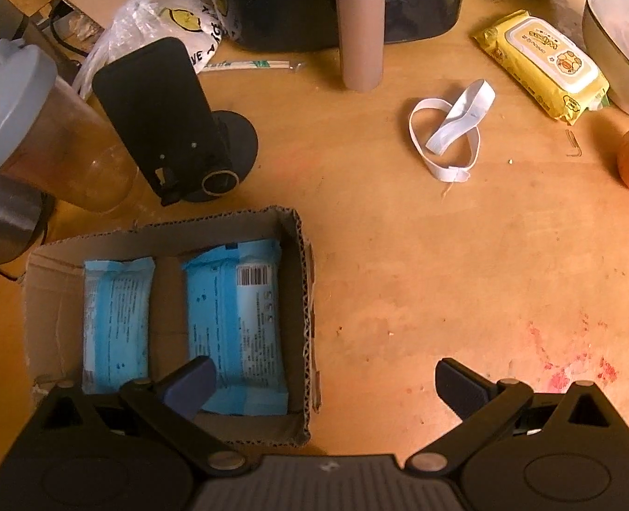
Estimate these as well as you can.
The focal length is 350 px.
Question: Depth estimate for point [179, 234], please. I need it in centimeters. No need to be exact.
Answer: 23 centimeters

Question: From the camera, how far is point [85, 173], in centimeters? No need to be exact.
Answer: 23 centimeters

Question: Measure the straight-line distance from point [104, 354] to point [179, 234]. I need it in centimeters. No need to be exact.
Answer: 12 centimeters

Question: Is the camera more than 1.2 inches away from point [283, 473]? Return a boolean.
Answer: True

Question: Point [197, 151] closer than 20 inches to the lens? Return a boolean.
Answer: True

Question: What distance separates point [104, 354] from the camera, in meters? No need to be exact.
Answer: 0.24 meters

